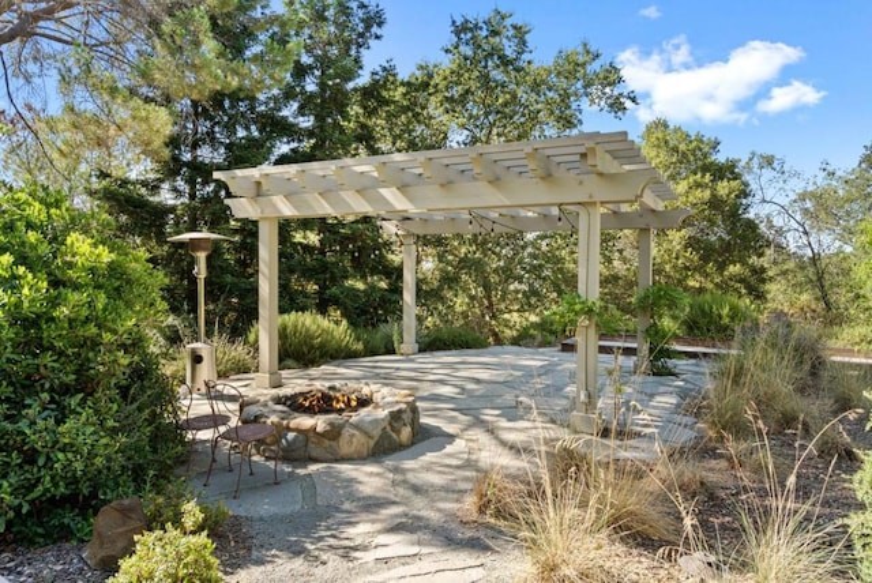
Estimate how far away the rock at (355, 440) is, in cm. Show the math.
Endpoints: (338, 442), (373, 442)
Physical span ~ 25.0 cm
Span in the image = 373 - 338 = 35 px
Focal length ~ 550 px
Depth = focal length * physical span / span in the image = 550 * 25.0 / 35 = 392.9 cm
